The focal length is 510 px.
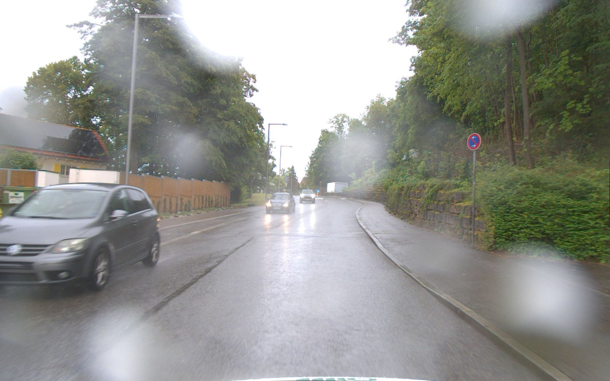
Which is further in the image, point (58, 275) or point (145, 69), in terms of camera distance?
point (145, 69)

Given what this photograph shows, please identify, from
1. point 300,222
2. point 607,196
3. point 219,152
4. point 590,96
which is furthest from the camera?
point 219,152

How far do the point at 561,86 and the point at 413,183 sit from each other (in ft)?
28.7

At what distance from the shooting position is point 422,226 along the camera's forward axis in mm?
21428

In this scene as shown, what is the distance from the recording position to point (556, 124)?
1857cm

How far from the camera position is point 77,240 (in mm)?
7653

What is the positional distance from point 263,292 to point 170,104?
32.2 meters

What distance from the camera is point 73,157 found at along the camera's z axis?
128 feet

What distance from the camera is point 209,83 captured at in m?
37.5

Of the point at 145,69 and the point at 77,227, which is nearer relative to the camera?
the point at 77,227

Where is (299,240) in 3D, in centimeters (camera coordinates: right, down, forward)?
(-32, 159, 1605)

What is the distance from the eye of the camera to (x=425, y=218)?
72.5ft

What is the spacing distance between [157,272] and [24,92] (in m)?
56.0

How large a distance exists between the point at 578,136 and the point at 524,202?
971cm

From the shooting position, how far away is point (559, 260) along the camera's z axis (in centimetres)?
1103

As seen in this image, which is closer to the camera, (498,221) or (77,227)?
(77,227)

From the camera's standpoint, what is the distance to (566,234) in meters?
11.4

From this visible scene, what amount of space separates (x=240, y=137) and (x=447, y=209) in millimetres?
22246

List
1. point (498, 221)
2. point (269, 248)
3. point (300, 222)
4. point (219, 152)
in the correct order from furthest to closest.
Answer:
point (219, 152) → point (300, 222) → point (269, 248) → point (498, 221)

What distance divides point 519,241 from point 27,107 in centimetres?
5291

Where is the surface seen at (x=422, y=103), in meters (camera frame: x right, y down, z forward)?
(11.81, -8.41, 54.06)

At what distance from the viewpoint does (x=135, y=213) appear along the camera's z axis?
8.93m

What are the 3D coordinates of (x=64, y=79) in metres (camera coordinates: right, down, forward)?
(-26.14, -11.00, 54.68)
